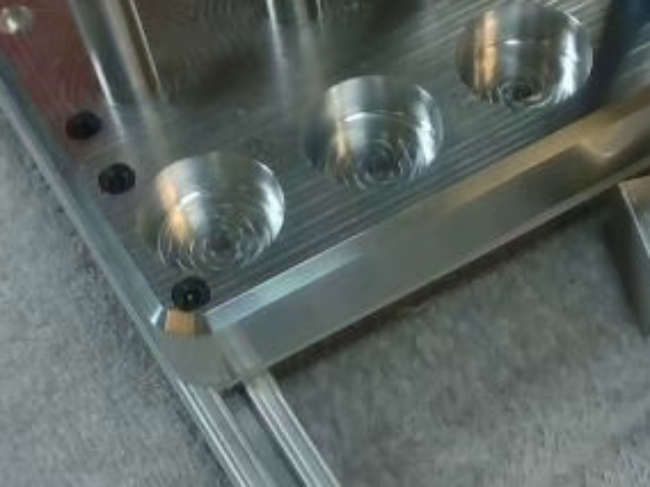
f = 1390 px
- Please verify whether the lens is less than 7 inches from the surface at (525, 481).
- no
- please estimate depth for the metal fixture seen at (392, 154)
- 16 inches
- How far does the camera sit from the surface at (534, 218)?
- 16 inches
